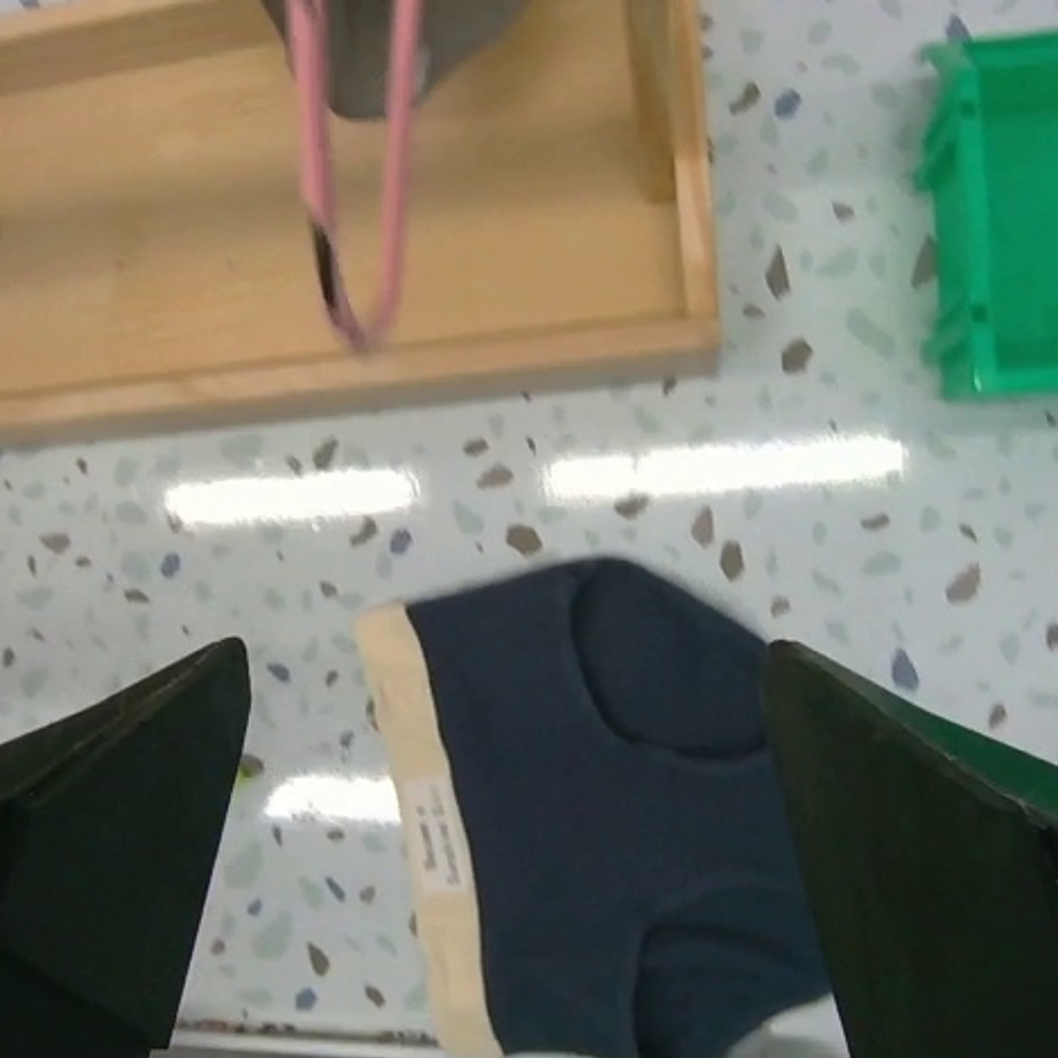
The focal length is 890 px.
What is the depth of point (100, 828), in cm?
9.6
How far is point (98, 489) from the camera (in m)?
0.546
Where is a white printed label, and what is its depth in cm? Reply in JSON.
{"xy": [439, 853], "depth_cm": 50.2}
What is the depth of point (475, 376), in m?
0.454
